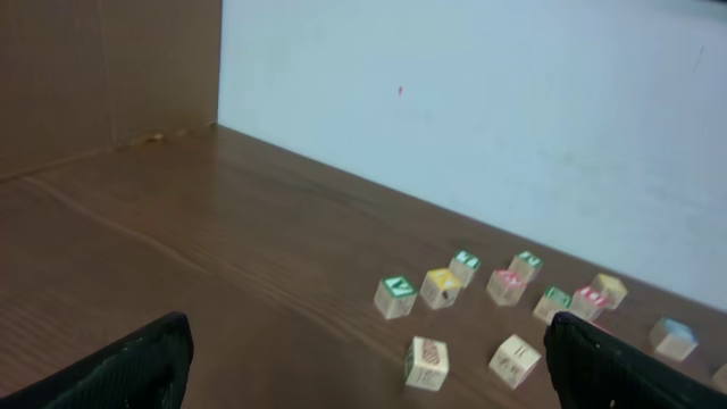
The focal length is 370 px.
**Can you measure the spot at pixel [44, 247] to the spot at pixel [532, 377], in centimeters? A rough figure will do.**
Around 50 centimeters.

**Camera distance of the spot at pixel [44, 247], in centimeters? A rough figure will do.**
Maybe 36 centimeters.

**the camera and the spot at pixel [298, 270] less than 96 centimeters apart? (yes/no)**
yes

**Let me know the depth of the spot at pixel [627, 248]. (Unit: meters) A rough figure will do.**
I'd estimate 0.57 meters.

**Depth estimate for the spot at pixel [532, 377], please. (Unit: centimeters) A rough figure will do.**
Estimated at 36 centimeters.

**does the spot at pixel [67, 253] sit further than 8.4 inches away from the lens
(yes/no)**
yes

